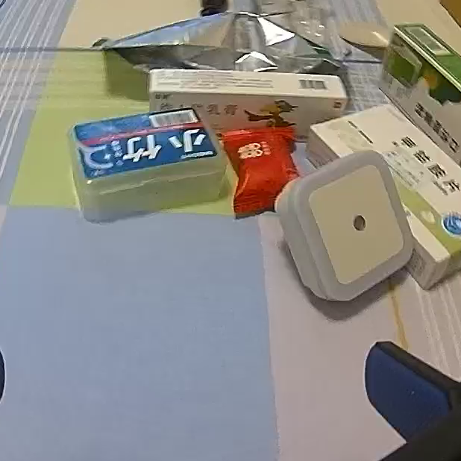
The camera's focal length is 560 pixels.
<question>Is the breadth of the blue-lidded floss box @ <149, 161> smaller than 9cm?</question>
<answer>yep</answer>
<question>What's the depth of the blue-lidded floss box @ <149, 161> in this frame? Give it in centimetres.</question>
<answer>30.2cm</answer>
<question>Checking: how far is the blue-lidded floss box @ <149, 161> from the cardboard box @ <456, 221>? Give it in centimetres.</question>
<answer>17.5cm</answer>
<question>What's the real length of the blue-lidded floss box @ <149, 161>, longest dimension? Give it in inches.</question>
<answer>3.3in</answer>
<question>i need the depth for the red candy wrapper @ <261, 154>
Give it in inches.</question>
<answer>12.7in</answer>
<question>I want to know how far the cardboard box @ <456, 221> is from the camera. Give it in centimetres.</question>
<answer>28.7cm</answer>
